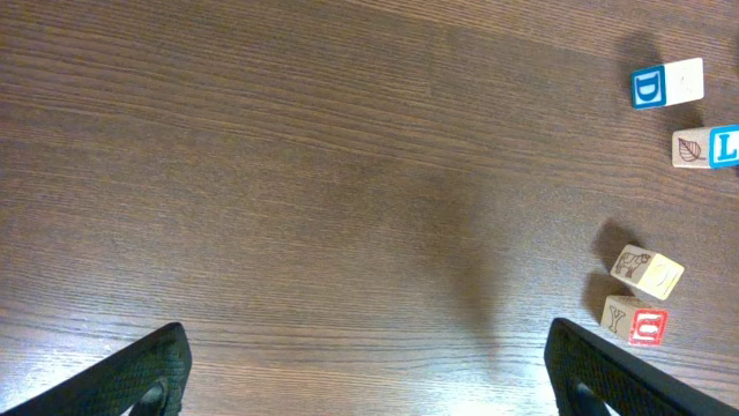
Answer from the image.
In a straight line, how far is the butterfly block at column 644, row 269 from the fingertips? Use cm. No need to be exact. Answer in JSON.
Answer:
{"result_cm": 29}
lateral delta fingertips to the pale beige block at column 688, row 139
Use cm. No need to be exact. Answer in JSON. Positive means right.
Answer:
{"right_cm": 25}
how far ahead along the gripper direction is the pale beige block at column 688, row 139
Use cm. No need to be exact. Answer in JSON.
Answer:
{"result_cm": 22}
